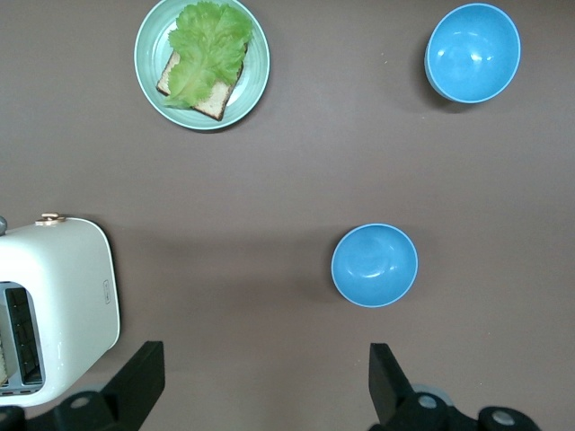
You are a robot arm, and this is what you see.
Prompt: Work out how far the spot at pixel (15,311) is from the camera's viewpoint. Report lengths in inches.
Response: Estimated at 17.5in.

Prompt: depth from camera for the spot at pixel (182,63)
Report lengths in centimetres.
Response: 50.4cm from the camera.

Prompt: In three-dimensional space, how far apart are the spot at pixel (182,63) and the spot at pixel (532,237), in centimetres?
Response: roughly 63.1cm

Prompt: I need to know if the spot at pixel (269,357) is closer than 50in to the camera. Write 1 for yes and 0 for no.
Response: 1

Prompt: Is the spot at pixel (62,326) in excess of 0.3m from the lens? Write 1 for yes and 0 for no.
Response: 1

